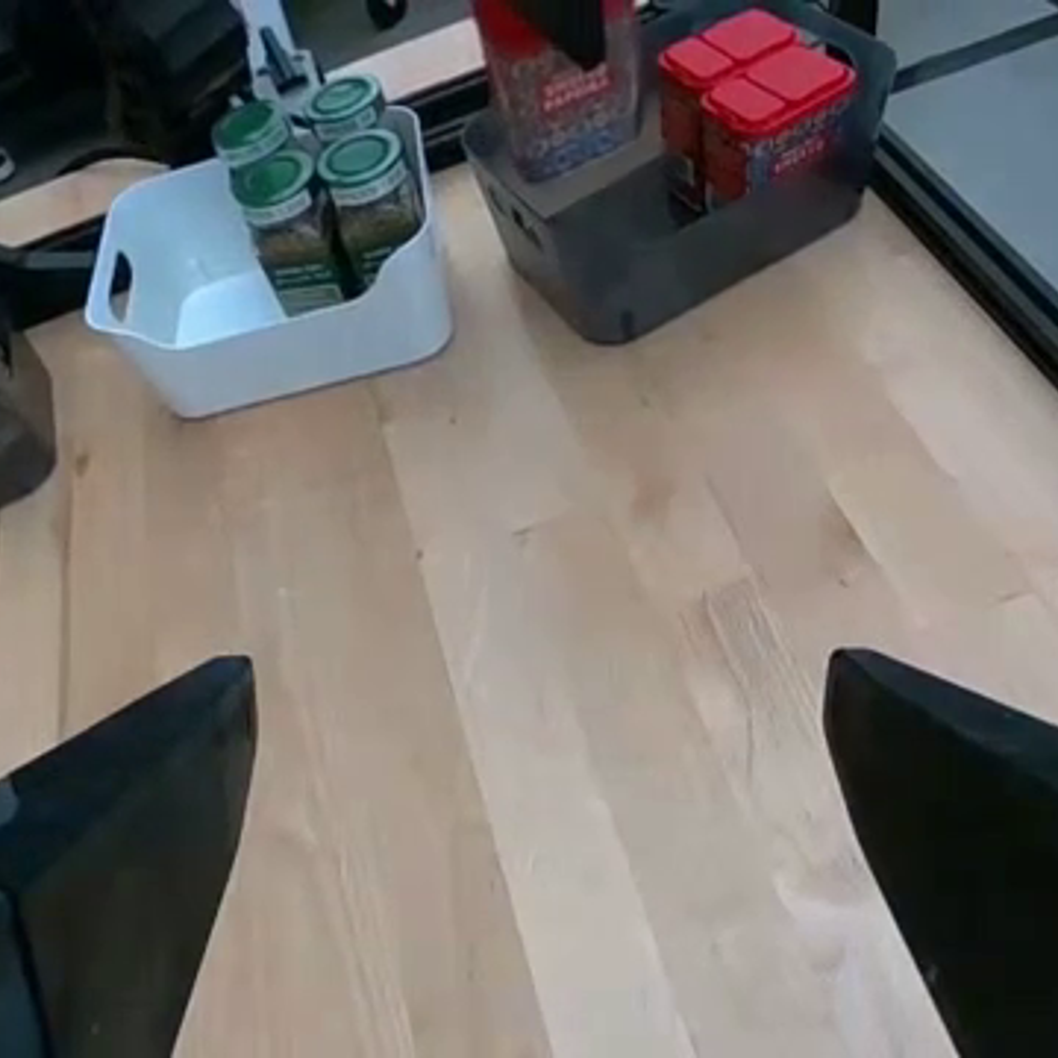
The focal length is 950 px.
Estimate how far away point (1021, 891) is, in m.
0.073
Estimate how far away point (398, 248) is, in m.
0.489
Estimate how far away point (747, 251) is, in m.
0.500
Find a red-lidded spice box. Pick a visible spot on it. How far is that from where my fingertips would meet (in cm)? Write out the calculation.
Where the fingertips would meet: pixel (532, 692), depth ≈ 10.9 cm
Red-lidded spice box: pixel (771, 113), depth ≈ 45.8 cm
Forward = object depth - fingertip depth = 45.8 - 10.9 = 34.9 cm
Right of the fingertips ≈ 15.1 cm
Down from the fingertips ≈ -22.2 cm
Distance = √(forward² + right² + down²) = √(34.9² + 15.1² + (-22.2)²) = 44.0 cm
